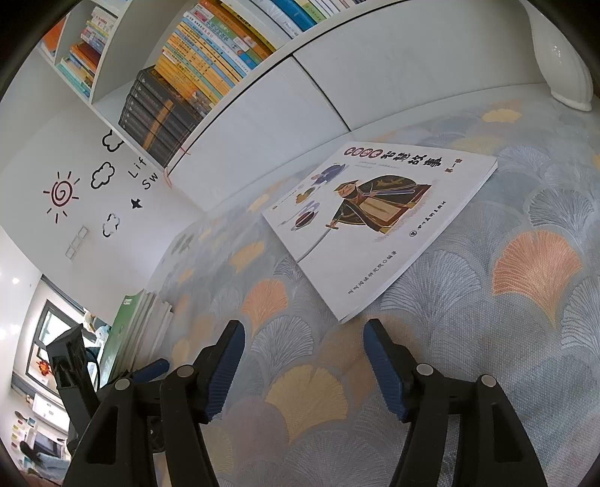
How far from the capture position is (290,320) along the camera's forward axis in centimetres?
15.5

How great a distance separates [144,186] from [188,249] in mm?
1441

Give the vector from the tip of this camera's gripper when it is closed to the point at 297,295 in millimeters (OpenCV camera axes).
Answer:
(-5, -15, 36)

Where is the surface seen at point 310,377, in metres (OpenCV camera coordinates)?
(0.004, 0.062, 0.119)

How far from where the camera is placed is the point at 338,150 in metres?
0.303

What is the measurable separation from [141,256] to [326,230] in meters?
1.676

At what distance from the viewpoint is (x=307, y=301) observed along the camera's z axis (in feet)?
0.509

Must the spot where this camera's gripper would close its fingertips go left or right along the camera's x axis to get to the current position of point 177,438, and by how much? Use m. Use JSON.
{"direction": "left", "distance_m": 0.035}

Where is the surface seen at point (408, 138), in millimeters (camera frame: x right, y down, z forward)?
(115, -139, 207)

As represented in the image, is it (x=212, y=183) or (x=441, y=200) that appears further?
(x=212, y=183)

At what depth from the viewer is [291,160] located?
0.423 metres

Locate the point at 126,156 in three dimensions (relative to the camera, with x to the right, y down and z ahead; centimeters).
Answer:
(-140.0, -86.7, 127.7)

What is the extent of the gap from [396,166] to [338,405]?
0.191 metres

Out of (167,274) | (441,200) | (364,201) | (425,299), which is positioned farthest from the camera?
(167,274)

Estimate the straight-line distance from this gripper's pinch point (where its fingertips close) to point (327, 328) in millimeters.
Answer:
13

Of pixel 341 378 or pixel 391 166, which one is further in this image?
pixel 391 166

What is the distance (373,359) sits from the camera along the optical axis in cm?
9.2

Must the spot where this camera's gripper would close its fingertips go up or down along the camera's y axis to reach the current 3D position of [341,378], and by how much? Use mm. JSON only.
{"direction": "down", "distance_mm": 21}

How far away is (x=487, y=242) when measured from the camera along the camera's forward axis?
94mm

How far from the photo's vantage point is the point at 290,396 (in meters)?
0.118

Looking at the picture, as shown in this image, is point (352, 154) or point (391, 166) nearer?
point (391, 166)

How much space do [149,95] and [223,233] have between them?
43.1 centimetres

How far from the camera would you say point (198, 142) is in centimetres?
42.0

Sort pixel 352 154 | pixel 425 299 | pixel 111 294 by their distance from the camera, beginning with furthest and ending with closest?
pixel 111 294 → pixel 352 154 → pixel 425 299

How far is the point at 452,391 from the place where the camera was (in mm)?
60

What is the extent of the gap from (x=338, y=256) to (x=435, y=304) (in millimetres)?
76

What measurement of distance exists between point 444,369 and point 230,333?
0.096 m
